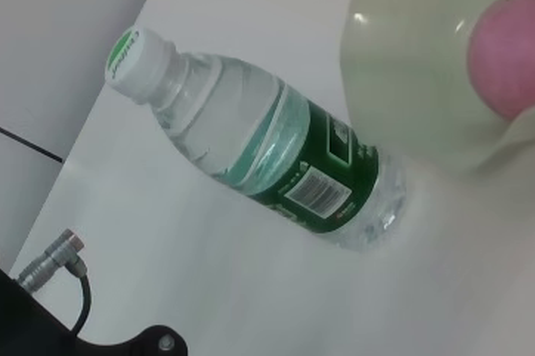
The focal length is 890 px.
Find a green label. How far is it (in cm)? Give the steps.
Pixel: (328, 185)
Opposite edges: (295, 220), (351, 130)
Size in pixels = √((351 - 295)² + (220 - 130)²) = 106 px
Actual size ≈ 5.5 cm
Distance from the camera = focal length · actual size / size in pixels = 890 · 5.5 / 106 = 46.2 cm
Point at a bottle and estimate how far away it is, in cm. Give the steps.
Pixel: (232, 118)
Opposite edges: (226, 184), (284, 82)
Size in pixels = √((284 - 226)² + (184 - 82)²) = 117 px
Actual size ≈ 5.7 cm
Distance from the camera = focal length · actual size / size in pixels = 890 · 5.7 / 117 = 43.4 cm
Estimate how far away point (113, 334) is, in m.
0.694
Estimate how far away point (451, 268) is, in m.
0.450
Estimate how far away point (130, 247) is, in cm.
72.1
